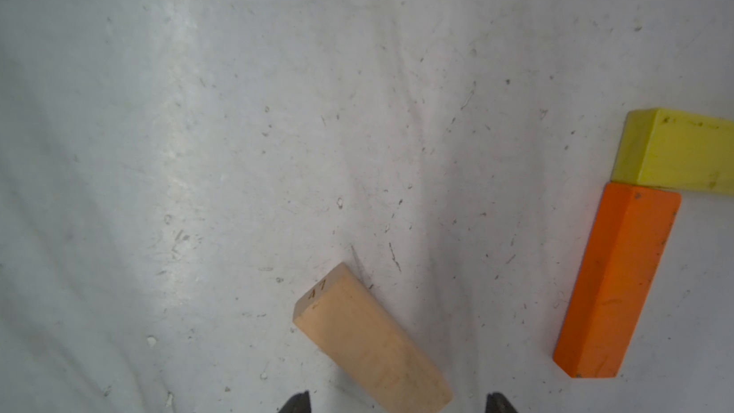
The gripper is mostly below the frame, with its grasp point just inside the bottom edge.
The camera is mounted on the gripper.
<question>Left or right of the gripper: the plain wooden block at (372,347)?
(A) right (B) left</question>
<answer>B</answer>
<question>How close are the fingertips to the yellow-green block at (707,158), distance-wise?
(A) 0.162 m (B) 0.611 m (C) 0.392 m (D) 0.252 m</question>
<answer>A</answer>
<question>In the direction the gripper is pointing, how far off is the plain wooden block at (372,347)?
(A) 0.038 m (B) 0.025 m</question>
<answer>B</answer>
